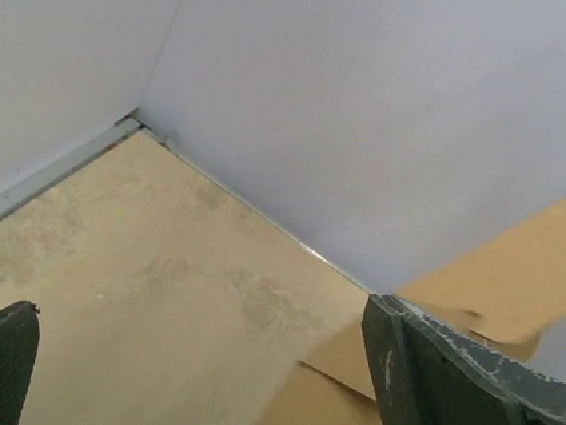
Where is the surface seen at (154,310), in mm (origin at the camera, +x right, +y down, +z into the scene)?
(-148, 112, 645)

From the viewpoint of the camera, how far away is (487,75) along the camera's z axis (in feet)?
2.34

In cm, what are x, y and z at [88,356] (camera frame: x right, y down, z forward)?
(-19.7, 14.5, 56.8)

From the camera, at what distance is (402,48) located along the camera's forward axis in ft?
2.41

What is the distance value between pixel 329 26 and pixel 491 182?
0.30 metres

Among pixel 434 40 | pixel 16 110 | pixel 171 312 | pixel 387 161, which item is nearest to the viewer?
pixel 16 110

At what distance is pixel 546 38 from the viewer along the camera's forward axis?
0.67 metres

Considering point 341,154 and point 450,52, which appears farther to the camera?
point 341,154

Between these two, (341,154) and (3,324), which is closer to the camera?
(3,324)

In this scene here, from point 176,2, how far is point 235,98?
159mm

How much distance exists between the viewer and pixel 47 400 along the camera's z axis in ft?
1.70

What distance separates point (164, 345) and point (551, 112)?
53.0 centimetres

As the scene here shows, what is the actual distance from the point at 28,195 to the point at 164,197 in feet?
0.60

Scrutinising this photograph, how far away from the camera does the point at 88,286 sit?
626mm

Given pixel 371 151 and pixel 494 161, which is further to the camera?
pixel 371 151

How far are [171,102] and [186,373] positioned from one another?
1.490 feet

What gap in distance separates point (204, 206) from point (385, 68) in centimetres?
30.7

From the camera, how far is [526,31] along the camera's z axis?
0.68 m

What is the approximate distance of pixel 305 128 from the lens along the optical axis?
83.4cm

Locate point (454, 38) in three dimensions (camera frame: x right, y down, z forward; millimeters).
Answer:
(205, -210, 706)

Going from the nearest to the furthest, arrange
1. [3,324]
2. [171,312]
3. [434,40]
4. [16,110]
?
1. [3,324]
2. [16,110]
3. [171,312]
4. [434,40]

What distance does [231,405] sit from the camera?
0.61 m

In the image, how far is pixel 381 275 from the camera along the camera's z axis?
0.91m
